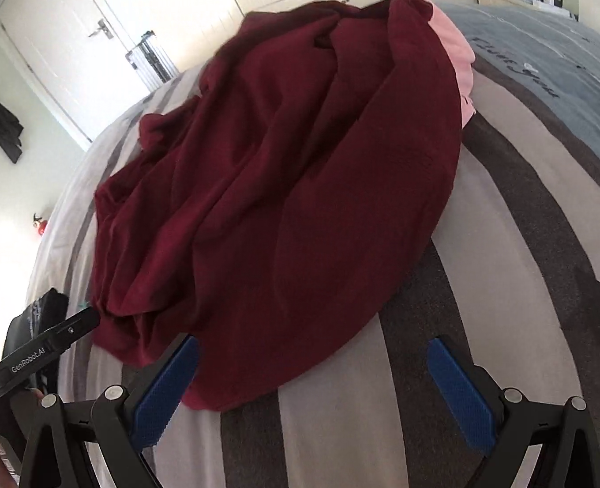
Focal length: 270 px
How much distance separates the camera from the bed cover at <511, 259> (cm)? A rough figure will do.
12

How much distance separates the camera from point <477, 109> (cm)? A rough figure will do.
19

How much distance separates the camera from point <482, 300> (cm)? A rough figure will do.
12

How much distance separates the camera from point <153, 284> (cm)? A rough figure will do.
16

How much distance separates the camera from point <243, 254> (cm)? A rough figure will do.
15

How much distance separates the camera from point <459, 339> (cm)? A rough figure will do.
12

